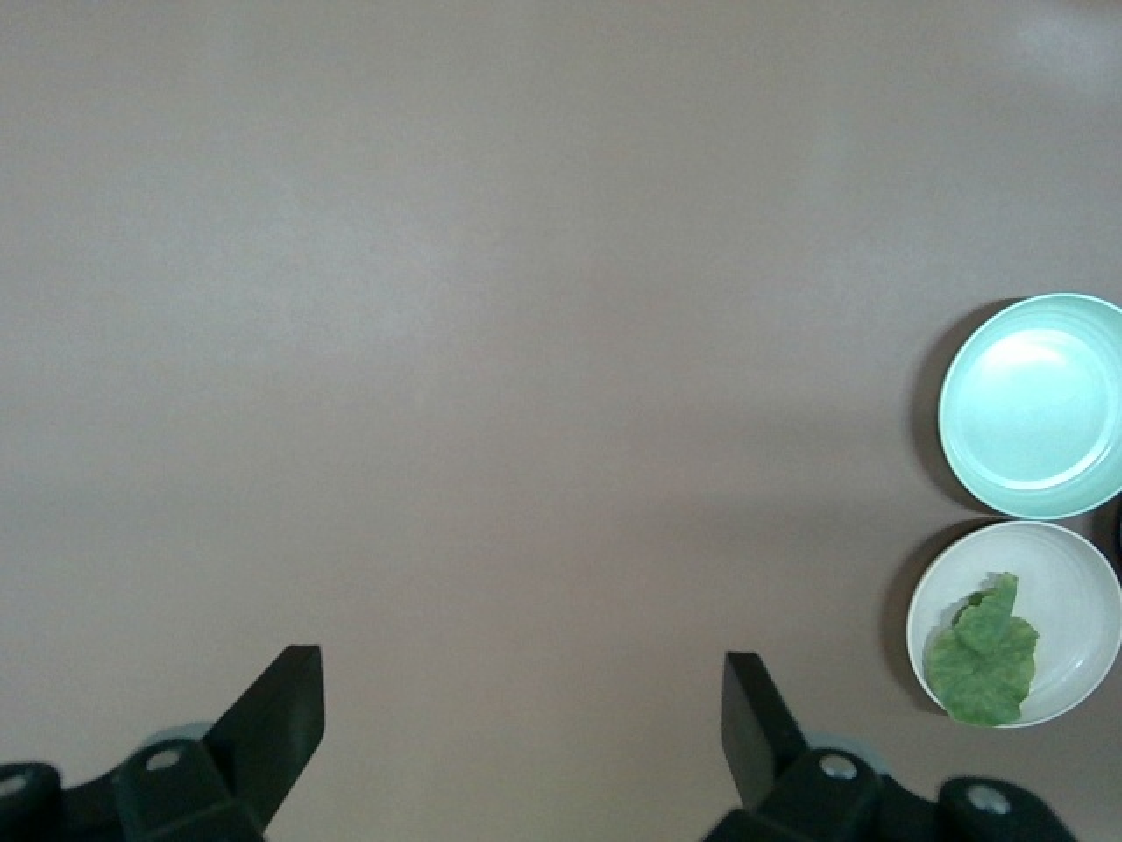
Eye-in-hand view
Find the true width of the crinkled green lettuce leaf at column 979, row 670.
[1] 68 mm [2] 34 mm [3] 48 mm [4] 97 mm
4
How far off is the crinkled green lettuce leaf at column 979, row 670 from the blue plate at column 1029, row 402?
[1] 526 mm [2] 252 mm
2
